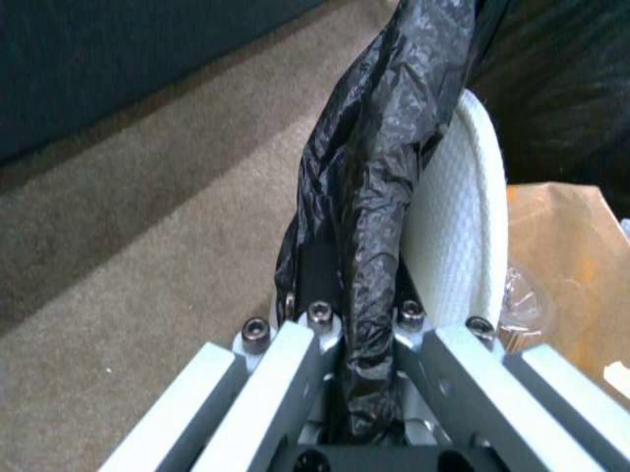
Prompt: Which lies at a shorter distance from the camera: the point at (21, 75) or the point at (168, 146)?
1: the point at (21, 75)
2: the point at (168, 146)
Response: 1

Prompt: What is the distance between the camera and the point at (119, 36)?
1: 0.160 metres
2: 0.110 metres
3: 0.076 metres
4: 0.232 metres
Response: 4

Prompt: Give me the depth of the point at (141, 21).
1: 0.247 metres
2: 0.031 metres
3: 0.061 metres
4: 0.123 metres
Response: 1

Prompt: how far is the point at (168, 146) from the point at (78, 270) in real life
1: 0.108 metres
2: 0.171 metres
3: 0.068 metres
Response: 2

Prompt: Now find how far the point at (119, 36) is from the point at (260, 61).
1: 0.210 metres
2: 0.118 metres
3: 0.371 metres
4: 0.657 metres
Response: 3

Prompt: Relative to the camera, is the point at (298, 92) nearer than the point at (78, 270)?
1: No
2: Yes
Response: 1

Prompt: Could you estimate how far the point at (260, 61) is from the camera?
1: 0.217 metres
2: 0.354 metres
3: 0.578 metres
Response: 3

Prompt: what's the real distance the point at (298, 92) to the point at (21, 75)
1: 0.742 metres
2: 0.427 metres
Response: 2

